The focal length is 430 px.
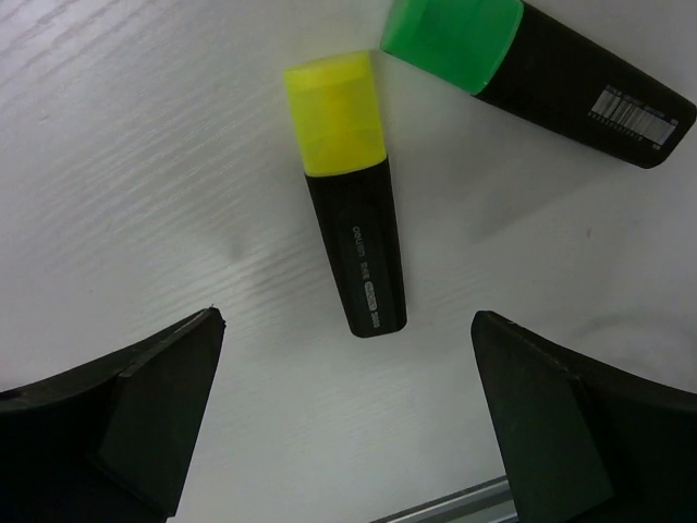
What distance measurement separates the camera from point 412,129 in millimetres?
142

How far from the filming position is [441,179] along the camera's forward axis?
0.498ft

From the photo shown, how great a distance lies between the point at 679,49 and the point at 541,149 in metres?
0.05

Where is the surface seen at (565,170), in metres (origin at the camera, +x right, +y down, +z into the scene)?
(0.080, -0.032, 0.153)

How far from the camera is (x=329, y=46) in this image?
0.419 feet

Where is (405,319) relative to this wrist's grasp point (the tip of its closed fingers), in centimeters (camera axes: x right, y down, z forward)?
(2.5, 0.4, 2.5)

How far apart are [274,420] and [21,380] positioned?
0.11 meters

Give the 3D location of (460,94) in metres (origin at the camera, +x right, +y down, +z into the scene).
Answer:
(0.037, -0.053, 0.137)

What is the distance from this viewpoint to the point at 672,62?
0.449 feet

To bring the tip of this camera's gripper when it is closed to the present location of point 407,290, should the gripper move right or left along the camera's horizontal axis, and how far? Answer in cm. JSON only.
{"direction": "right", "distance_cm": 2.6}

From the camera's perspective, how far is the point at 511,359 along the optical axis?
0.370ft

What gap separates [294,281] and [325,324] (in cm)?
2.5

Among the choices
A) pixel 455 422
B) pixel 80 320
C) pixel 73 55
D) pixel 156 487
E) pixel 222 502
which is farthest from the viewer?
pixel 222 502

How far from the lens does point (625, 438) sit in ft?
0.22

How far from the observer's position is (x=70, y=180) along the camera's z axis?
0.14 meters

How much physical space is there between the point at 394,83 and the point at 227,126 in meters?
0.06

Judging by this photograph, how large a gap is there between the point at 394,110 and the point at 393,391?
13.0cm

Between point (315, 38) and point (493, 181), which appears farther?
point (493, 181)

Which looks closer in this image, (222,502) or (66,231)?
(66,231)

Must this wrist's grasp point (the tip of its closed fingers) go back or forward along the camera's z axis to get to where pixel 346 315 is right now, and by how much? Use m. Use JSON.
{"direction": "forward", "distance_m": 0.023}

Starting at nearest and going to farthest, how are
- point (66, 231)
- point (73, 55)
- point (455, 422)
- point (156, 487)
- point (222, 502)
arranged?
point (156, 487) → point (73, 55) → point (66, 231) → point (455, 422) → point (222, 502)

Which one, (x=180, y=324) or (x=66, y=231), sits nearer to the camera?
(x=180, y=324)

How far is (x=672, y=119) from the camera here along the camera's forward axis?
0.438 ft

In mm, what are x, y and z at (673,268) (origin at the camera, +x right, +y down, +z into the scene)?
(139, 4, 180)

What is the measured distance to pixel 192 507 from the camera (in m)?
0.24

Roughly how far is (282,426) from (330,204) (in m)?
0.13

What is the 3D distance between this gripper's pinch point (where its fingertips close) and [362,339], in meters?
0.04
